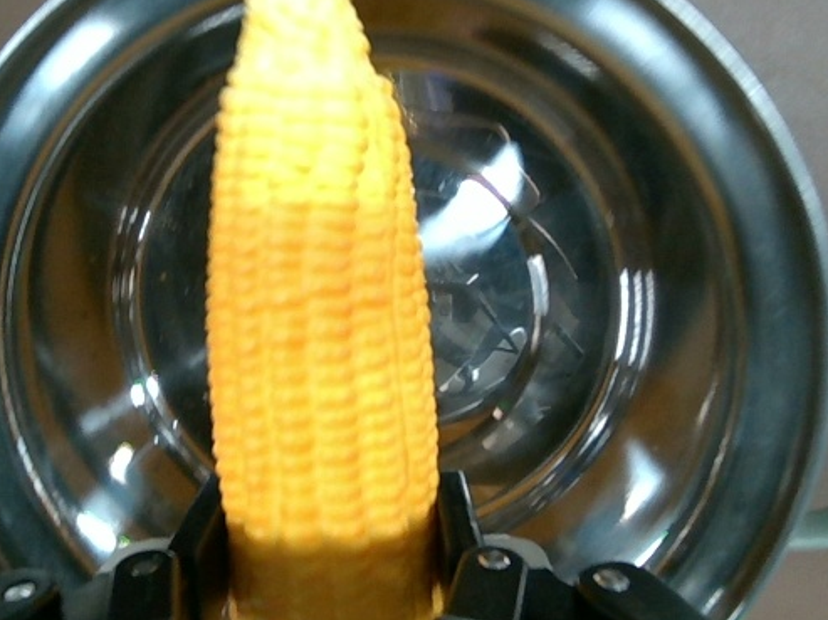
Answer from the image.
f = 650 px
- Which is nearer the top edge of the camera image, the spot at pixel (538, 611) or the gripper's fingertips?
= the gripper's fingertips
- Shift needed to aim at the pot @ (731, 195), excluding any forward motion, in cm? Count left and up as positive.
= (-10.7, 7.7)
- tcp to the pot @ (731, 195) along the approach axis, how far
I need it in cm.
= 2.1
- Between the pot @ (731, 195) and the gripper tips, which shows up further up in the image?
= the pot @ (731, 195)
